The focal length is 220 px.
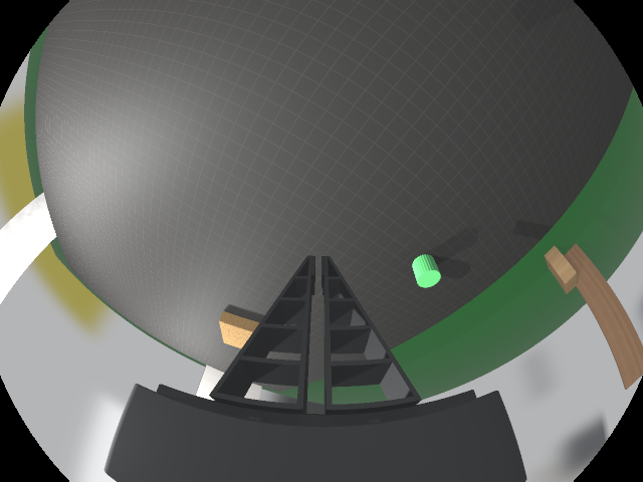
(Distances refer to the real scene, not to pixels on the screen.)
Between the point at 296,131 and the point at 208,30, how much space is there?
0.147 m

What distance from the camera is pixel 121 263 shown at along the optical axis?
0.342 meters

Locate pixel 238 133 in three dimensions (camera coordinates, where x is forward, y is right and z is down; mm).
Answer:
(184, -81, -106)

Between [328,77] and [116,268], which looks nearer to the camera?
[328,77]

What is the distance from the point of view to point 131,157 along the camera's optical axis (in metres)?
0.198

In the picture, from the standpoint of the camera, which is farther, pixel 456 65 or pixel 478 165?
pixel 478 165

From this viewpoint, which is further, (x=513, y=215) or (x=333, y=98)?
(x=513, y=215)

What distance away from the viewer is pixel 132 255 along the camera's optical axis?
1.040 feet

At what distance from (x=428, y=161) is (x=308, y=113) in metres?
0.122

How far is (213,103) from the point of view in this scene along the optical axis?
165mm

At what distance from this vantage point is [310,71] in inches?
5.77

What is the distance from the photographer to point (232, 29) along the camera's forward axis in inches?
4.67

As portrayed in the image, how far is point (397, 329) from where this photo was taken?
0.358 m

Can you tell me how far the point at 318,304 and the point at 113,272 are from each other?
0.542 metres

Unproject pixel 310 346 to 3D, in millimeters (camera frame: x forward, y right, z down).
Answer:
(422, -22, 225)

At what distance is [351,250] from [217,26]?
29.0 cm

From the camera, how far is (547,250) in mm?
1086
